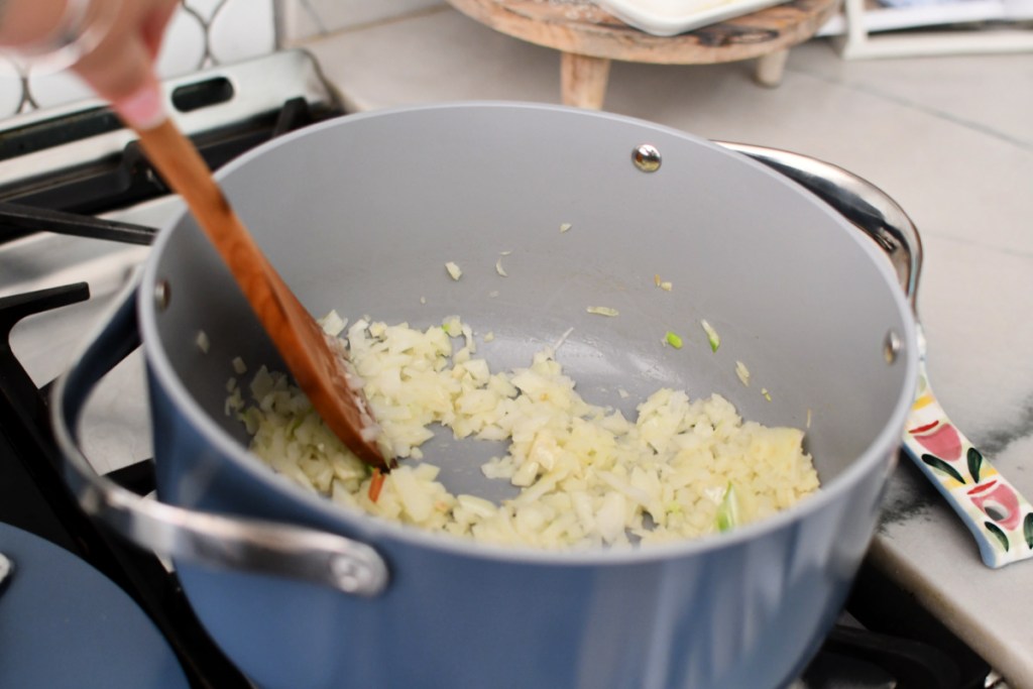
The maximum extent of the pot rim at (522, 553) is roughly 0.235 m.
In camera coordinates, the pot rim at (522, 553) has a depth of 0.437 m.
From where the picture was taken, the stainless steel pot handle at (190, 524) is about 0.443 m away.
